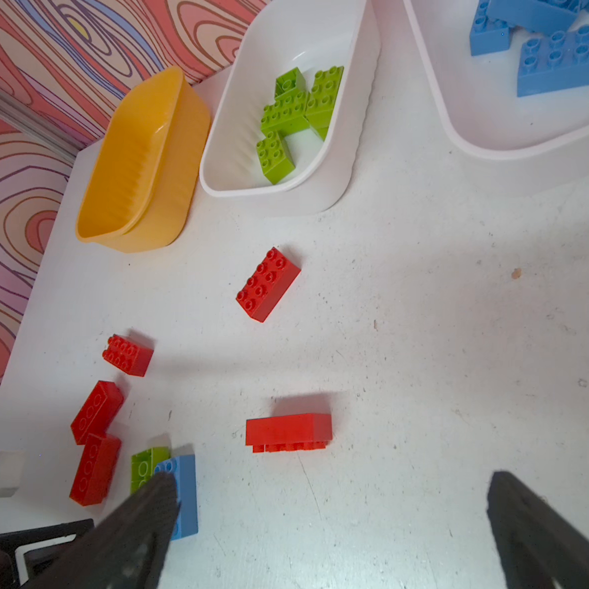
Say the depth of the lime green lego at [152, 457].
=> Looks like 33 cm.
What size is the red lego at [275, 273] along its longest edge?
=> I'd put the red lego at [275, 273] at 6 cm.
how far away is the red lego at [275, 273] from the camera in this shot
=> Roughly 32 cm from the viewpoint.
narrower than 2 cm, the red lego at [275, 273]? Reply YES or NO.
=> NO
How far into the scene is the blue brick at [572, 59], counting from the camera?
=> About 24 cm from the camera.
